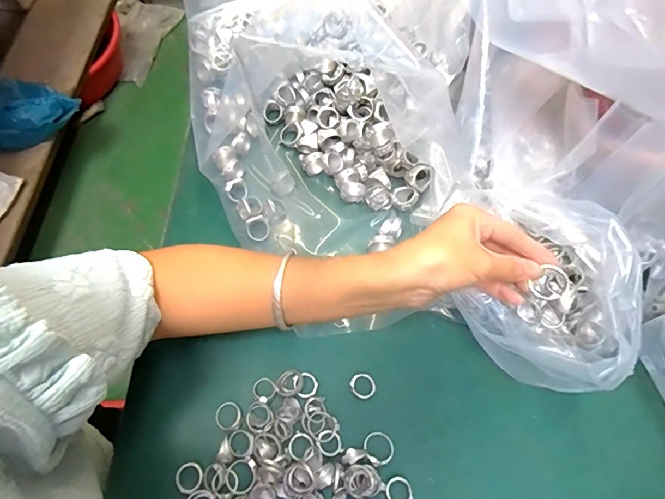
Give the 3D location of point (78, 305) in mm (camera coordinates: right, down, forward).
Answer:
(-156, 34, 246)

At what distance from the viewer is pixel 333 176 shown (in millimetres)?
476

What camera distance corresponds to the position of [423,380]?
1.336ft

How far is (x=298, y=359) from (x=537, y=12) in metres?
0.397

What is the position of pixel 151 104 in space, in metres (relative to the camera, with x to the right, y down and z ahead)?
(-0.593, -0.473, 1.326)

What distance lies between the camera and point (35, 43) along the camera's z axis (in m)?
1.105

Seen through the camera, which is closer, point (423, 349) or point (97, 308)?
point (97, 308)

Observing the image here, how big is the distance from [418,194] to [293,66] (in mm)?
209

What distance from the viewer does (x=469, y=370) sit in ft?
1.357

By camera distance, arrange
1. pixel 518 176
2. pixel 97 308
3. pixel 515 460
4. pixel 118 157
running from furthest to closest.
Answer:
pixel 118 157 > pixel 518 176 > pixel 515 460 > pixel 97 308

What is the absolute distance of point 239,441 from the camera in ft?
1.217

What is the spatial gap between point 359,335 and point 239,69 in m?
0.334

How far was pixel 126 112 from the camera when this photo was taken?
4.299 ft

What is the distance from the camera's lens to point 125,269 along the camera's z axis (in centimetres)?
29.4

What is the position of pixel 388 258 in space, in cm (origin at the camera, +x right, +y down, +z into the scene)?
(3.8, 0.6, 30.3)

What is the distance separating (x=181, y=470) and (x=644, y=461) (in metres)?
0.400

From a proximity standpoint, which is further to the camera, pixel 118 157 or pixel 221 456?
pixel 118 157

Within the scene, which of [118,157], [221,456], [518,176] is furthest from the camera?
[118,157]

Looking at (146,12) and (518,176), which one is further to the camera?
(146,12)

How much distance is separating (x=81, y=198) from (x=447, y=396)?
1.215 m

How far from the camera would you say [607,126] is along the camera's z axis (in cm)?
40.8

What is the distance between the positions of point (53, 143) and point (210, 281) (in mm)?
1001

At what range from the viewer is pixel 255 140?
0.484 meters
